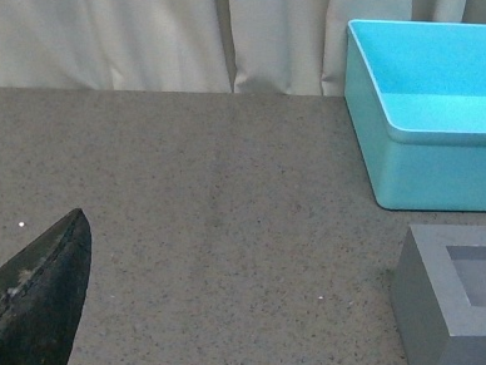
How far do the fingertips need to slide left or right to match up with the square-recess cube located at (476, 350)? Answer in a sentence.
To line the gripper up with the square-recess cube located at (476, 350), it needs to move 0.128 m right.
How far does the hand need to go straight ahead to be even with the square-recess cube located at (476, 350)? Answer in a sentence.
The along-axis distance from the fingertips to the square-recess cube located at (476, 350) works out to 0.111 m.
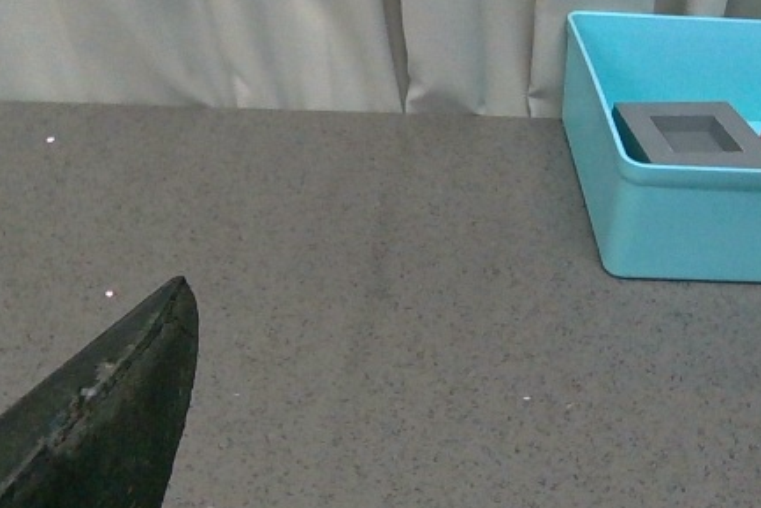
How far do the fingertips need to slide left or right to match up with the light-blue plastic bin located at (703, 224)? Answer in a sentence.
To line the gripper up with the light-blue plastic bin located at (703, 224), it needs to move 0.177 m right.
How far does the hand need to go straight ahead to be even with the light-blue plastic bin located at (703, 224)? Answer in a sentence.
The along-axis distance from the fingertips to the light-blue plastic bin located at (703, 224) works out to 0.293 m.
